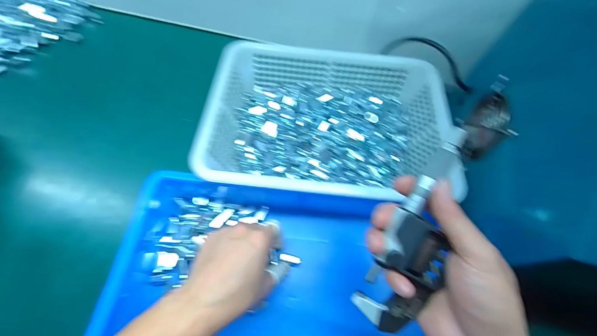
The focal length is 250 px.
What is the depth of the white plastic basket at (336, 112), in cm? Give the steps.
Endpoints: (204, 107), (450, 132)
Physical span ≈ 36.3 cm
Span in pixels = √((450 − 204)² + (132 − 107)²) = 247 px
Depth = focal length × physical span / span in pixels = 250 × 36.3 / 247 = 36.7 cm
